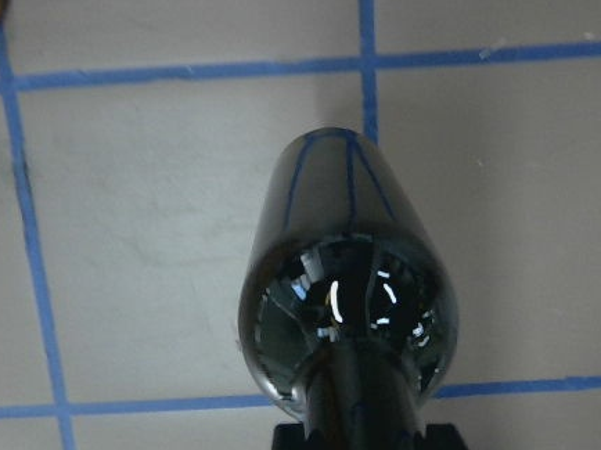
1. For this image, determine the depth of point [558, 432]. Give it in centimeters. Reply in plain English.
It's about 48.0 cm away.
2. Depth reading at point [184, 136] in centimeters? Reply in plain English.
43.6 cm, roughly.
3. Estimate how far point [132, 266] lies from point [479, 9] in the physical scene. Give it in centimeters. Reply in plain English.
roughly 29.4 cm
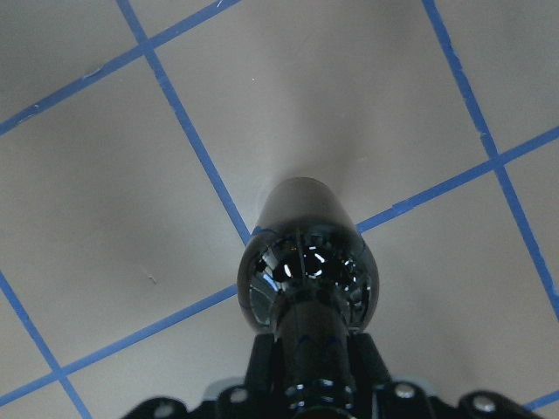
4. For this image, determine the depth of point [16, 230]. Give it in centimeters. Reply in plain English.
It's about 39.3 cm away.
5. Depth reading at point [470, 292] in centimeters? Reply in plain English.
39.1 cm, roughly.
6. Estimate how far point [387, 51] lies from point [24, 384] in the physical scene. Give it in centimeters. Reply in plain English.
roughly 49.0 cm
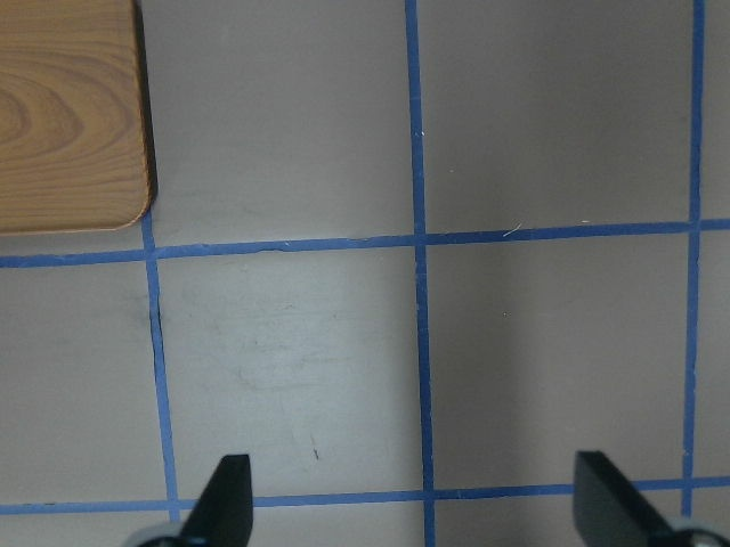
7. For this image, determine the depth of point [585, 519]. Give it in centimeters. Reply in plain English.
It's about 13.8 cm away.
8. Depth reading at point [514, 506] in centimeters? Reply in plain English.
49.2 cm, roughly.
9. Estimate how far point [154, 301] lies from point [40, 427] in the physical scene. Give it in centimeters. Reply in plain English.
roughly 16.5 cm
